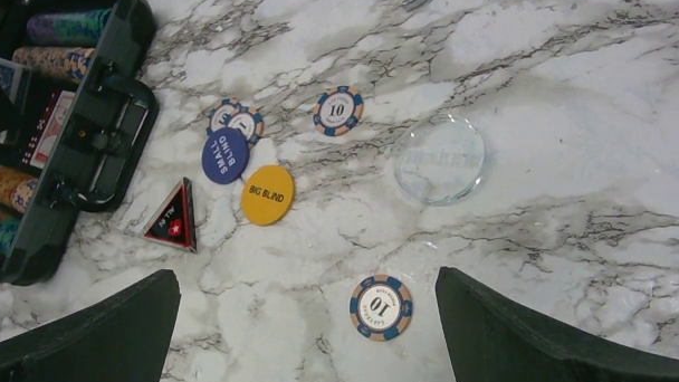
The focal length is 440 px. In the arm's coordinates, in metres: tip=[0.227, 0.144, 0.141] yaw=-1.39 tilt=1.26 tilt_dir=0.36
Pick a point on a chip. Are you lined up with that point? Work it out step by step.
Chip: pixel (382, 303)
Spot straight below the gripper: (422, 320)
Error right in the picture ~ -0.023 m
Error up in the picture ~ 0.011 m
Picture right, in the arm's axes = (cos(yaw), sin(yaw)) = (cos(-1.39), sin(-1.39)) = (0.180, -0.984)
Picture up, in the arm's axes = (-sin(yaw), cos(yaw)) = (0.984, 0.180)
Move = error right * picture right + error up * picture up = -0.023 * (0.180, -0.984) + 0.011 * (0.984, 0.180) = (0.007, 0.025) m
New position = tip + move = (0.227, 0.144) + (0.007, 0.025) = (0.234, 0.169) m
Length of the move = sqrt(0.007**2 + 0.025**2) = 0.026 m
Lined up (within 0.02 m)? 0.026 >= 0.02, so no
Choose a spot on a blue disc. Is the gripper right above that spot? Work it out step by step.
Blue disc: pixel (226, 152)
Spot straight below the gripper: (422, 320)
Error right in the picture ~ -0.149 m
Error up in the picture ~ 0.144 m
Picture right, in the arm's axes = (cos(yaw), sin(yaw)) = (cos(-1.39), sin(-1.39)) = (0.180, -0.984)
Picture up, in the arm's axes = (-sin(yaw), cos(yaw)) = (0.984, 0.180)
Move = error right * picture right + error up * picture up = -0.149 * (0.180, -0.984) + 0.144 * (0.984, 0.180) = (0.115, 0.173) m
New position = tip + move = (0.227, 0.144) + (0.115, 0.173) = (0.342, 0.317) m
Length of the move = sqrt(0.115**2 + 0.173**2) = 0.208 m
Lined up (within 0.02 m)? 0.208 >= 0.02, so no
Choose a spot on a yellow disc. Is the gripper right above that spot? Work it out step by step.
Yellow disc: pixel (268, 194)
Spot straight below the gripper: (422, 320)
Error right in the picture ~ -0.108 m
Error up in the picture ~ 0.100 m
Picture right, in the arm's axes = (cos(yaw), sin(yaw)) = (cos(-1.39), sin(-1.39)) = (0.180, -0.984)
Picture up, in the arm's axes = (-sin(yaw), cos(yaw)) = (0.984, 0.180)
Move = error right * picture right + error up * picture up = -0.108 * (0.180, -0.984) + 0.100 * (0.984, 0.180) = (0.079, 0.124) m
New position = tip + move = (0.227, 0.144) + (0.079, 0.124) = (0.306, 0.268) m
Length of the move = sqrt(0.079**2 + 0.124**2) = 0.147 m
Lined up (within 0.02 m)? 0.147 >= 0.02, so no
